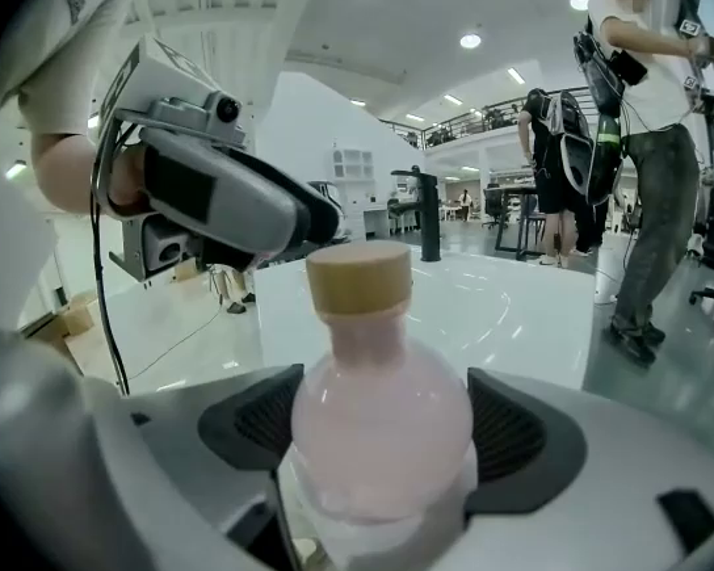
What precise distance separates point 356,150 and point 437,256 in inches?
174.10

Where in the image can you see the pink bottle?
(377, 372)

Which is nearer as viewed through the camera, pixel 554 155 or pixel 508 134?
pixel 554 155

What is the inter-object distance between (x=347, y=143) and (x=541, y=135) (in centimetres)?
372.7

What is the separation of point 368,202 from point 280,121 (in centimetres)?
237.2

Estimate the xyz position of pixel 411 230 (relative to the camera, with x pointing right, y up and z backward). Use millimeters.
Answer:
(1383, 1416, -4815)

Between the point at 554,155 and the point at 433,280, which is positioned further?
the point at 554,155

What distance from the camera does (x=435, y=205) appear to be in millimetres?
365

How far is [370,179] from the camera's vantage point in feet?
13.408

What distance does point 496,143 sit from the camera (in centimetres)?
405.4

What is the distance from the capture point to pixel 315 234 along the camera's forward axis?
0.355ft

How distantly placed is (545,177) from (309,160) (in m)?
3.672

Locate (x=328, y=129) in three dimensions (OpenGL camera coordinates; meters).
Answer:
(-0.664, 3.164, -3.391)

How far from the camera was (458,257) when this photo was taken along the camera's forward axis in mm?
384

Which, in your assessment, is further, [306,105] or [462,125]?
[462,125]

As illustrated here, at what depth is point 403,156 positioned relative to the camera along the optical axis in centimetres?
448.2

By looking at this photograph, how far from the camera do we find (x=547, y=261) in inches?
51.00

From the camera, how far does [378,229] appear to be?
4.413m
